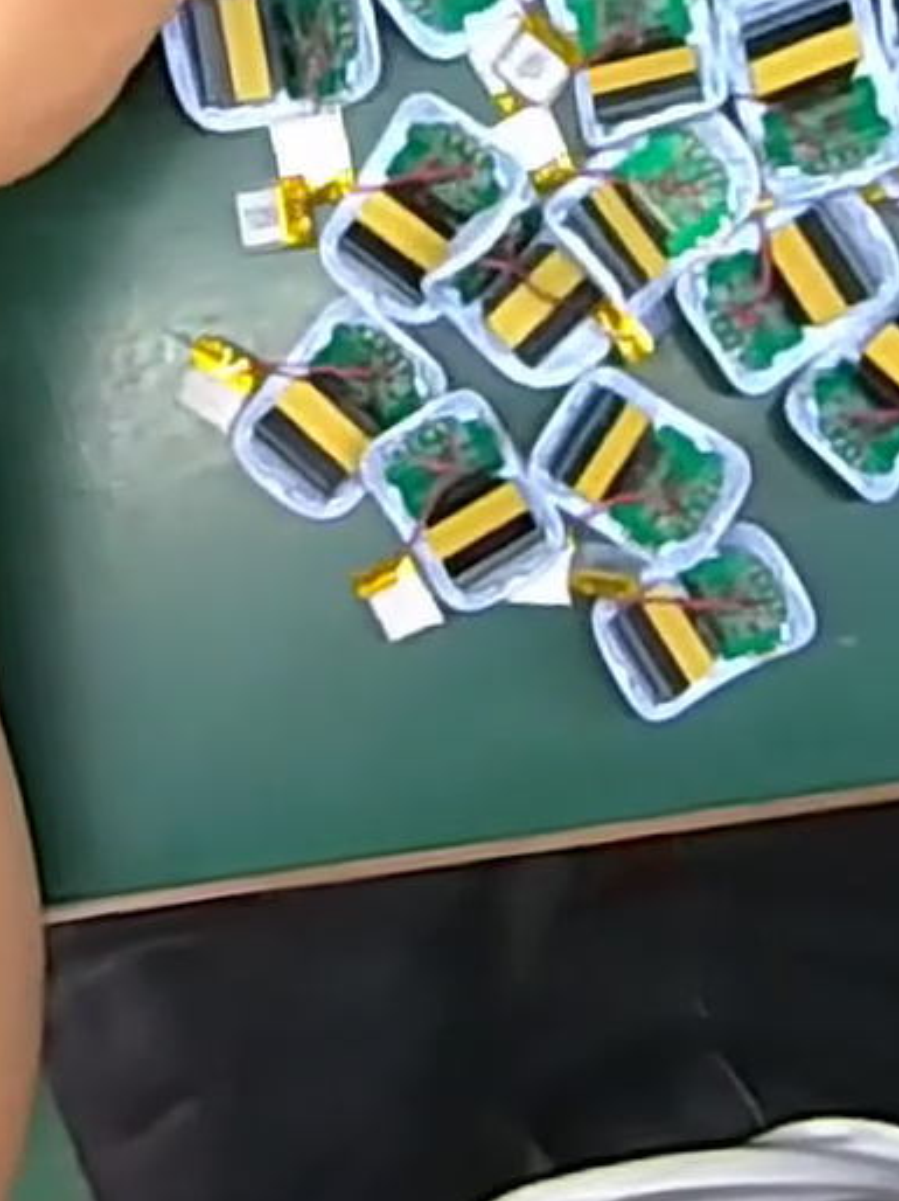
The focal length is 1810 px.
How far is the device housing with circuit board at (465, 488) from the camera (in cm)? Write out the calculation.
Edges: (415, 416), (522, 585)
Real size: about 4.1 cm
Size in the image = sqrt((522 - 415)^2 + (585 - 416)^2) = 200 px
Depth = focal length * real size / size in the image = 1810 * 4.1 / 200 = 37.1 cm
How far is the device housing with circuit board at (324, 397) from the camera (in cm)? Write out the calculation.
Edges: (398, 328), (271, 497)
Real size: about 4.3 cm
Size in the image = sqrt((398 - 271)^2 + (497 - 328)^2) = 211 px
Depth = focal length * real size / size in the image = 1810 * 4.3 / 211 = 36.9 cm
